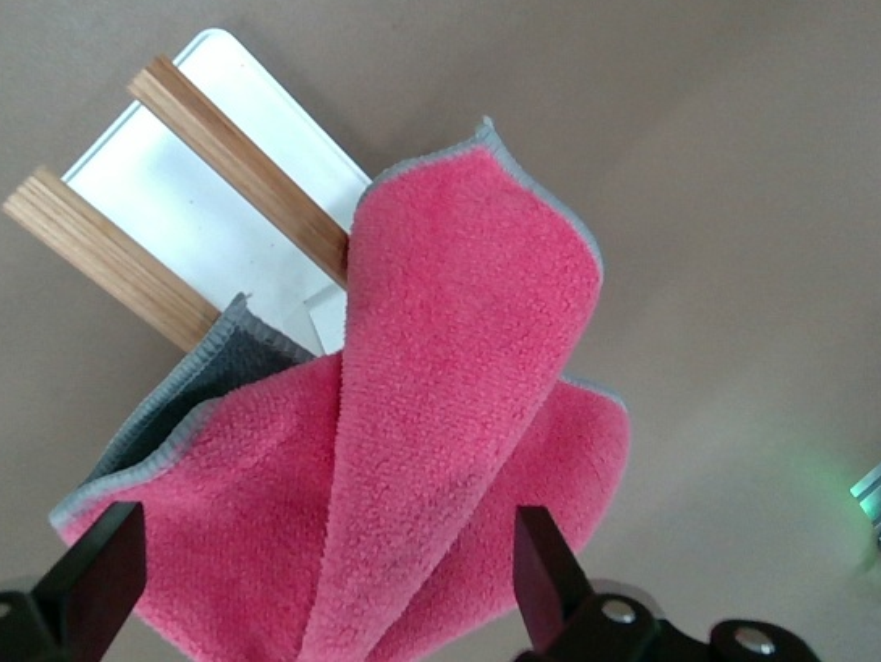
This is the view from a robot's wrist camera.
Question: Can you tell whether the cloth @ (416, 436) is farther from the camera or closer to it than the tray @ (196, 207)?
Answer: Closer

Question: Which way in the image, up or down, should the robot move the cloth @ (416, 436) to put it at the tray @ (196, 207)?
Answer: Up

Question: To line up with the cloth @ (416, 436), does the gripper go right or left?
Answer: Right

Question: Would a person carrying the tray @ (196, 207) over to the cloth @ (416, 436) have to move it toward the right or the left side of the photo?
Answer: Right

